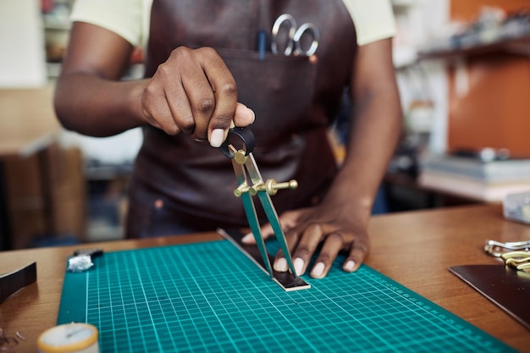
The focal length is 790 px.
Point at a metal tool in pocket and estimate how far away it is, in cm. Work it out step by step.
Pixel: (294, 36)
Edges: (271, 32), (317, 42)
Size in the image = √((317 − 271)² + (42 − 32)²) = 47 px
True size ≈ 6.3 cm
Depth = focal length × true size ÷ size in the image = 790 × 6.3 ÷ 47 = 105.9 cm
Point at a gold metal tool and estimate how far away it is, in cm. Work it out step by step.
Pixel: (262, 193)
Edges: (234, 127), (291, 288)
Size in the image = √((291 − 234)² + (288 − 127)²) = 171 px
True size ≈ 16.4 cm
Depth = focal length × true size ÷ size in the image = 790 × 16.4 ÷ 171 = 75.8 cm
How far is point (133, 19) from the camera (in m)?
1.013
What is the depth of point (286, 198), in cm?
110.2
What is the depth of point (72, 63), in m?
0.961
